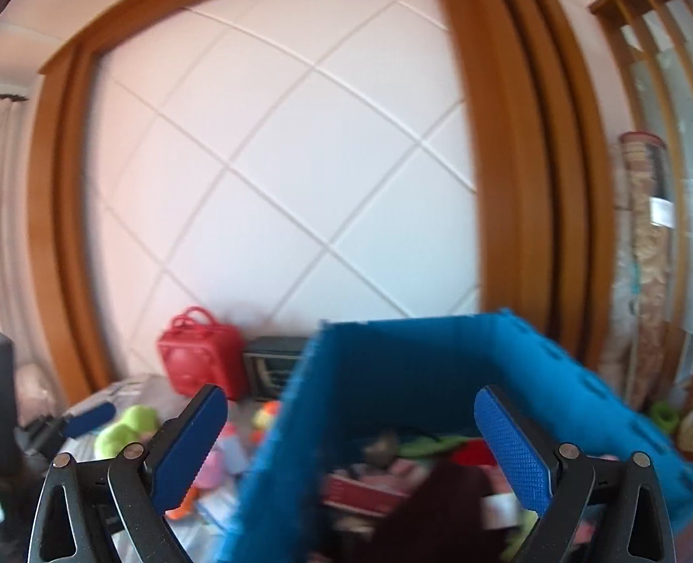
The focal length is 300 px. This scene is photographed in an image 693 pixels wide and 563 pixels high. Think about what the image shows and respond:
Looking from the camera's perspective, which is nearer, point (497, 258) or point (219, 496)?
point (219, 496)

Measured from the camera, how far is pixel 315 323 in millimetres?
933

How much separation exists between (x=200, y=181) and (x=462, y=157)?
0.830 metres

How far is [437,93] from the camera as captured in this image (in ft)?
2.535

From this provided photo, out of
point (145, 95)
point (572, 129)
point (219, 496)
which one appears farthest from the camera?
point (145, 95)

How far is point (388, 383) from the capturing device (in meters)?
0.626

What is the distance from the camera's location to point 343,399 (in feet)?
2.095

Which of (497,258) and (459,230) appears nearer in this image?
(497,258)

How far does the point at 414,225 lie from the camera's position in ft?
2.819

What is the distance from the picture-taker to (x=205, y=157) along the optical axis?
855 millimetres

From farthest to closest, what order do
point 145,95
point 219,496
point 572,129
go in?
1. point 145,95
2. point 572,129
3. point 219,496

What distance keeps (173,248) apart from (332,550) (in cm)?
98.9

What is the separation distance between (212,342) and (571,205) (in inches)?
43.01

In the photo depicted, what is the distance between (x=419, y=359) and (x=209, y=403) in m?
0.573

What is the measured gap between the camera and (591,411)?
25.4 cm

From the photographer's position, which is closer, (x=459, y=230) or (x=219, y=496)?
(x=219, y=496)

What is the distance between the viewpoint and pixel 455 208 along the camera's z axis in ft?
2.757

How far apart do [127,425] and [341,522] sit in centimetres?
55.5

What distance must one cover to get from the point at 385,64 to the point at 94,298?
4.759ft

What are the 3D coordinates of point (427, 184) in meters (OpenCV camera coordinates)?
(0.237, -0.288, 0.834)

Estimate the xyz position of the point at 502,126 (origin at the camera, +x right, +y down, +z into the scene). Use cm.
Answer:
(42.9, -43.9, 67.4)

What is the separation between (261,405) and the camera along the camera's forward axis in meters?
0.826

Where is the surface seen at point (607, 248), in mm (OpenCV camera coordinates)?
(805, -117, 667)
